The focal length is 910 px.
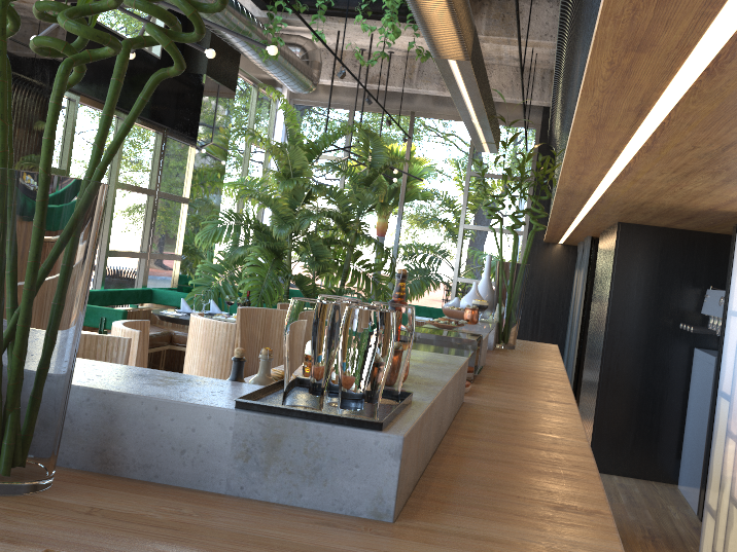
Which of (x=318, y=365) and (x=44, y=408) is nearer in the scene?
(x=44, y=408)

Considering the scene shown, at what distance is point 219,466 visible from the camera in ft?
5.45

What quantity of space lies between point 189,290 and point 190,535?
9.34 meters

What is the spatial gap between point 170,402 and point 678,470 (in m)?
6.36

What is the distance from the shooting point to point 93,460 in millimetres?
1703

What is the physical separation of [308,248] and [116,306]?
2.20m

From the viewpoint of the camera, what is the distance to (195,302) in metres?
8.32

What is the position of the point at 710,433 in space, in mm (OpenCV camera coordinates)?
(2320, 1066, 6156)

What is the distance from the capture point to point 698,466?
641 cm

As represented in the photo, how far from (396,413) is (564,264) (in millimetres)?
11939

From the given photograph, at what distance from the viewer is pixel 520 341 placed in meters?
6.20

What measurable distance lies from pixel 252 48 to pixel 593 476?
829 cm

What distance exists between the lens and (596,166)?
4017 mm

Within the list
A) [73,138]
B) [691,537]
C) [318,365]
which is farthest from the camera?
[73,138]

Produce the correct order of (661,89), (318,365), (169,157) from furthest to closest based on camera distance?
(169,157) > (661,89) > (318,365)

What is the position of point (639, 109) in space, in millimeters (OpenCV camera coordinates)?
(790, -487, 2622)

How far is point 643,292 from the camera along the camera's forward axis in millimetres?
7272

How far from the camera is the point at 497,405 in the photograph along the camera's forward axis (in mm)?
3129

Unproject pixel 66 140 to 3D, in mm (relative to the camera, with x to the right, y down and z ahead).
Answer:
(-2717, -1226, 8285)

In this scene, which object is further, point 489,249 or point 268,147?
point 489,249

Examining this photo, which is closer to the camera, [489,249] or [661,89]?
[661,89]

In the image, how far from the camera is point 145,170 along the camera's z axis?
10012mm

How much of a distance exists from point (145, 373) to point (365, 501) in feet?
1.96
